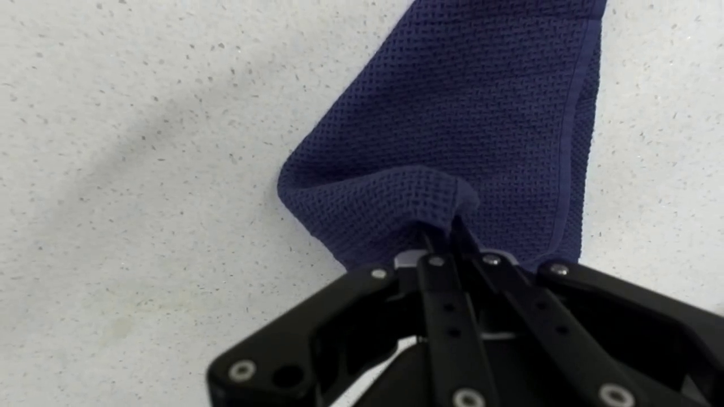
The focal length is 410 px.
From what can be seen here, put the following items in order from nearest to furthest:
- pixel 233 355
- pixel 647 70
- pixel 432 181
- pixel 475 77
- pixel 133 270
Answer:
pixel 233 355 → pixel 432 181 → pixel 475 77 → pixel 647 70 → pixel 133 270

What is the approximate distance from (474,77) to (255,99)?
0.421ft

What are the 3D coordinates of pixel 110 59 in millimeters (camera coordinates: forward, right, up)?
(228, -141, 77)

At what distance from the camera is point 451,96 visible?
23.8 cm

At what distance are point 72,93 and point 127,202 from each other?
7.2 cm

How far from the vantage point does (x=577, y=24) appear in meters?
0.225

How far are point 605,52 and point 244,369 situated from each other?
0.272 meters

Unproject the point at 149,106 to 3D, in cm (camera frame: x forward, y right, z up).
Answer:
(24.2, -12.7, 5.4)

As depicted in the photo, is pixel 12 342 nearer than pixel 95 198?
No

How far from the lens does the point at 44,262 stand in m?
0.283

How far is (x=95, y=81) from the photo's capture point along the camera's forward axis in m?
0.232

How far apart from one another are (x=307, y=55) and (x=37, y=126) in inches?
6.42

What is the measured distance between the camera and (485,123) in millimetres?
245

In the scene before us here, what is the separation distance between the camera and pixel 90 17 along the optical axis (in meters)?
0.218

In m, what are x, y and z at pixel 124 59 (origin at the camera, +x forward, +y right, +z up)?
(0.229, -0.134, 0.077)

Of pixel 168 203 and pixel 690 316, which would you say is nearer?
pixel 690 316

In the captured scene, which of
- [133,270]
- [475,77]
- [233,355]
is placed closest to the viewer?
[233,355]

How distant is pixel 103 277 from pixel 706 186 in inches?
17.52

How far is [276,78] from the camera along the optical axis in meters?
0.241

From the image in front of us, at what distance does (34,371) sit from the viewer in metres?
0.328

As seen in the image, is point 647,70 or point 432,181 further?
point 647,70

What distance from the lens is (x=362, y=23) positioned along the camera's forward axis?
232mm

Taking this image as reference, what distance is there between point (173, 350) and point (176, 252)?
96 mm
